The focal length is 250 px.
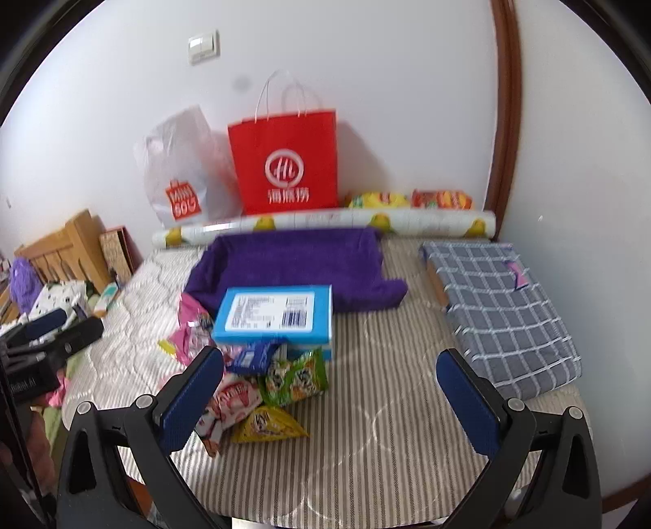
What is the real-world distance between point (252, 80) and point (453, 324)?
679 millimetres

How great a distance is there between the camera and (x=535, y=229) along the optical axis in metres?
0.48

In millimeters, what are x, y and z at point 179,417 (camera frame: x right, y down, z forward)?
(-51, 48, 63)

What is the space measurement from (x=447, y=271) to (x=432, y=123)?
0.42 metres

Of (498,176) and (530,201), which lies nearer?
(530,201)

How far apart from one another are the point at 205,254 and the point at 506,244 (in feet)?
2.14

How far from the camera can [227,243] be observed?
0.52 metres

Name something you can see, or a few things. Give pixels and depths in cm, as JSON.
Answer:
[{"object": "flat blue cardboard box", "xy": [274, 312], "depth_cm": 31.4}]

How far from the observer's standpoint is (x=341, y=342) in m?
0.35

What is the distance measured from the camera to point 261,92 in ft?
1.55

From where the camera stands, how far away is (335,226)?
20.59 inches

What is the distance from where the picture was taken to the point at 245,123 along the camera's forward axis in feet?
1.40

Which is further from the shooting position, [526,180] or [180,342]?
[526,180]

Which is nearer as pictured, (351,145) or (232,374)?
(232,374)

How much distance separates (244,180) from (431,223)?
0.43 m

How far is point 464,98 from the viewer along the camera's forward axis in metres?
0.46

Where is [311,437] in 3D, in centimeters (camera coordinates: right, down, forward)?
(-2.2, 18.1, 24.1)

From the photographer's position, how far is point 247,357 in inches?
10.23
